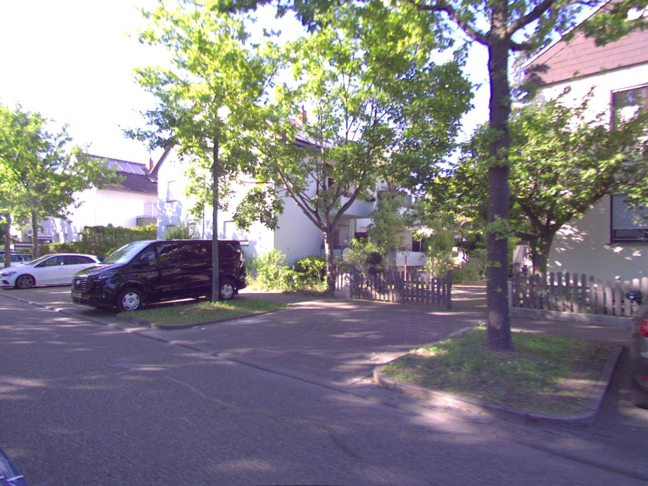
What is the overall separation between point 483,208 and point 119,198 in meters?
32.0

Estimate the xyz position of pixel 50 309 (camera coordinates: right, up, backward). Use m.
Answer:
(-7.98, -1.88, -11.38)

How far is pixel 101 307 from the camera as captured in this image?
9712 millimetres

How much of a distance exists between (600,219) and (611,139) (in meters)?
2.68

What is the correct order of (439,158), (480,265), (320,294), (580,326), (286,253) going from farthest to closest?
(480,265)
(286,253)
(320,294)
(439,158)
(580,326)

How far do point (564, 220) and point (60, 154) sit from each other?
23.3m

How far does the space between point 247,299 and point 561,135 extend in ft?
30.0

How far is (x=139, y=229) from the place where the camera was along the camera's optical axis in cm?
3009

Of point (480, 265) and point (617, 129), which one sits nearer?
point (617, 129)

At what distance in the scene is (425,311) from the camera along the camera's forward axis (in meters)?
10.4

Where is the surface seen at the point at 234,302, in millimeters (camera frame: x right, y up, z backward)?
(-2568, -1656, -11462)

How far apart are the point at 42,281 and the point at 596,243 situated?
21040 millimetres

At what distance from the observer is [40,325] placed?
28.1 feet

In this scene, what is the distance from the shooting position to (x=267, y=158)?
1256 cm

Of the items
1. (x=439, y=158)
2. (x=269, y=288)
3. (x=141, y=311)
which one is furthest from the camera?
(x=269, y=288)

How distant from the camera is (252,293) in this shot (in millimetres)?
14612

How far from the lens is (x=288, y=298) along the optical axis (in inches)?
515

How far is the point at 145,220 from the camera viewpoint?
35048 millimetres

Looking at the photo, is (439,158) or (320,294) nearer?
(439,158)

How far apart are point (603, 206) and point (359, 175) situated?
6.69 m

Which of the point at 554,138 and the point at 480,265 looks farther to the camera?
the point at 480,265

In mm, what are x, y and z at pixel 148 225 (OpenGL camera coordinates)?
(-15669, 1509, -35211)

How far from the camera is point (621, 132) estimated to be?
8.93 m
